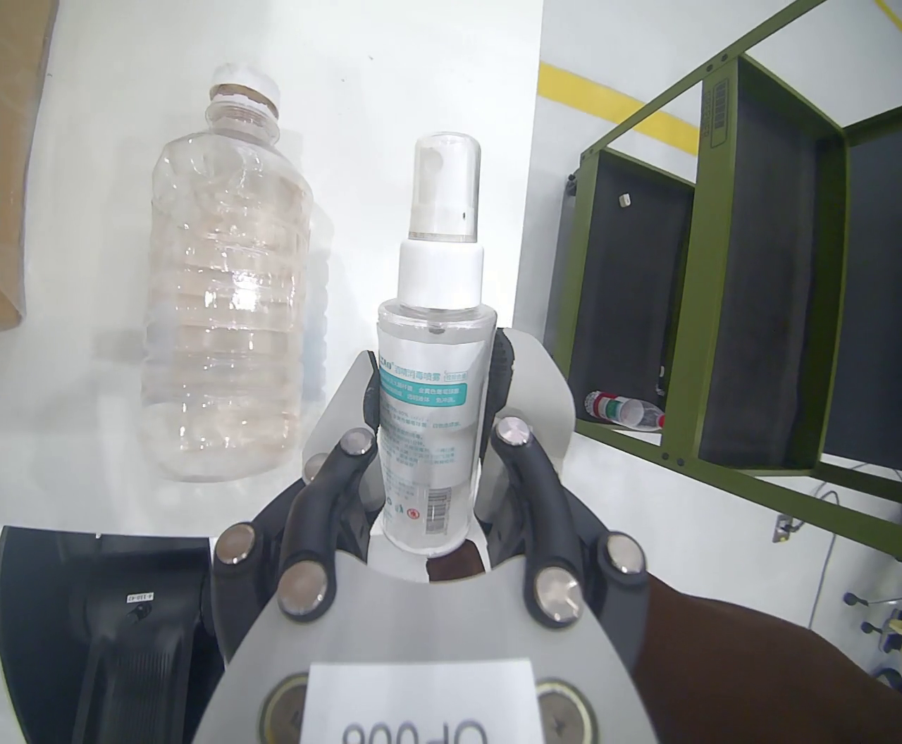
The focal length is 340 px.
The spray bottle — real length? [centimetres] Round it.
14 cm
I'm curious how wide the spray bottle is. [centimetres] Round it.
4 cm
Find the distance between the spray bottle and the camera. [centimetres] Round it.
10 cm
